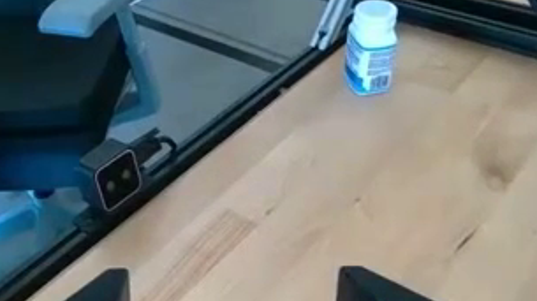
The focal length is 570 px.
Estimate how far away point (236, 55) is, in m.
2.269
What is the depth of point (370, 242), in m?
0.446
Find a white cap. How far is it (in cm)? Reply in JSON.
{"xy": [374, 14], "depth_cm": 54.5}
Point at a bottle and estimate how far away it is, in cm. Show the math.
Pixel: (370, 51)
Endpoints: (371, 0), (371, 94)
Span in the image = 94 - 0 = 94 px
Actual span ~ 9.1 cm
Depth = focal length * actual span / span in the image = 570 * 9.1 / 94 = 55.2 cm
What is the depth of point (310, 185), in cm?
50.0
